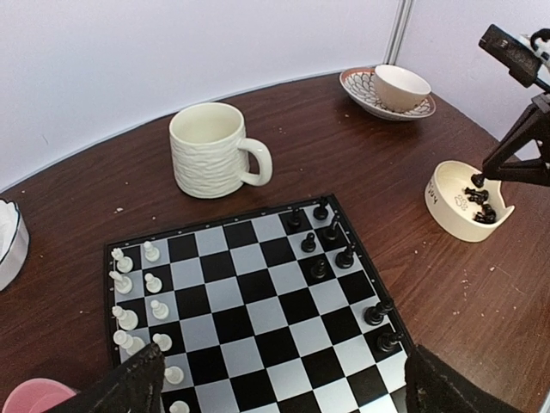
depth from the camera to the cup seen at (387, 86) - 18.4 in.
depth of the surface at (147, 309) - 9.7 in.
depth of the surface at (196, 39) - 16.9 in.
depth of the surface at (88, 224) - 12.5 in.
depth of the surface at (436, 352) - 10.0 in.
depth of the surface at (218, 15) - 16.5 in.
